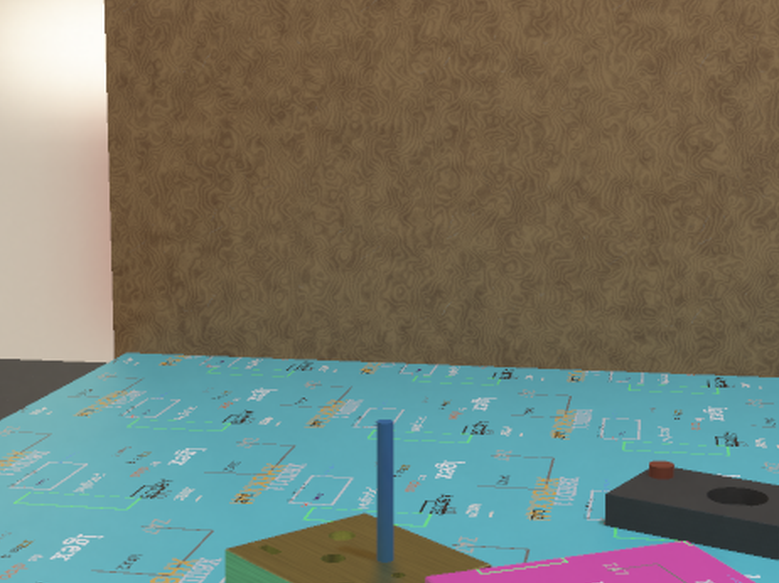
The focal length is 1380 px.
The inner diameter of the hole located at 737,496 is 0.03 metres.
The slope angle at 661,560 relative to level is 0 deg.
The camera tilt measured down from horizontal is 9 deg.
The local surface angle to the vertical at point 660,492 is 90 deg.
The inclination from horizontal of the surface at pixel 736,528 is 89 deg.
